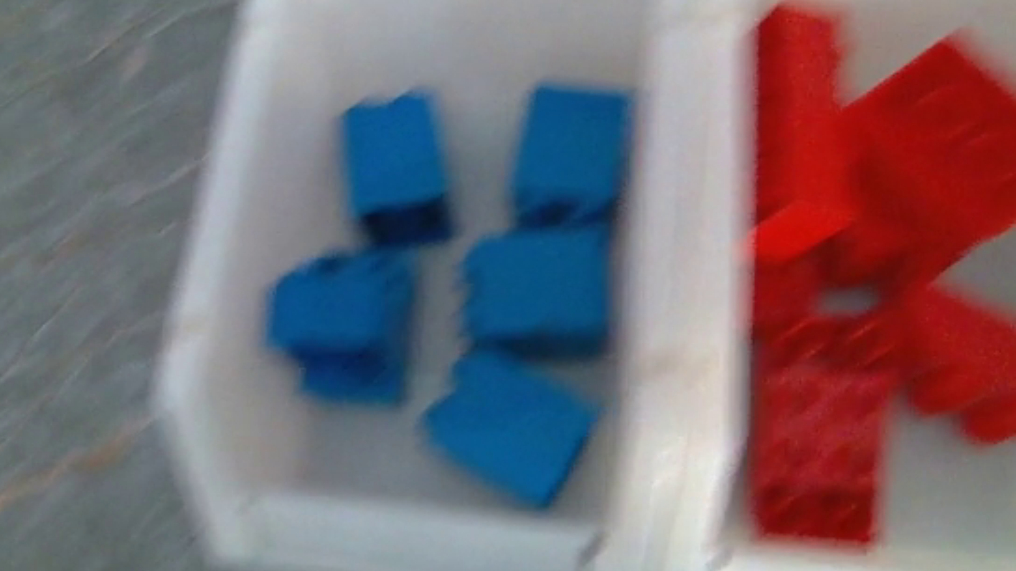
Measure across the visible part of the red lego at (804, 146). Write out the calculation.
True size ≈ 6.3 cm
Opposite edges: (801, 251), (808, 9)
Size in pixels = √((808 − 801)² + (251 − 9)²) = 242 px
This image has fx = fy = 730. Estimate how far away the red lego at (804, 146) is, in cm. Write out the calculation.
Depth = focal length × true size / size in pixels = 730 × 6.3 / 242 = 19.0 cm
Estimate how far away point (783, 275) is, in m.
0.207
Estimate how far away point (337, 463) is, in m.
0.243
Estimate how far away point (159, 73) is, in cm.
30.1
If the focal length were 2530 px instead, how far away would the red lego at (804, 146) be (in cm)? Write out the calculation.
Depth = focal length × true size / size in pixels = 2530 × 6.3 / 242 = 65.9 cm
